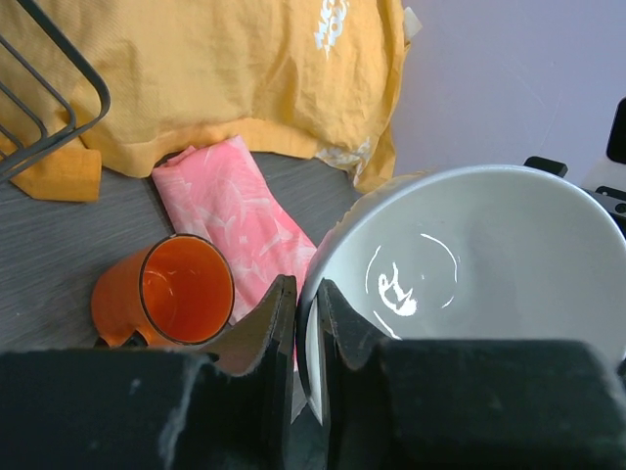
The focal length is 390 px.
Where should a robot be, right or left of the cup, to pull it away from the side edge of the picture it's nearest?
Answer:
right
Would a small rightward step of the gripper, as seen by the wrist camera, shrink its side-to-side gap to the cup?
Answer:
no
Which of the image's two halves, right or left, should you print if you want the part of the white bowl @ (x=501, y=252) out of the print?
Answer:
left
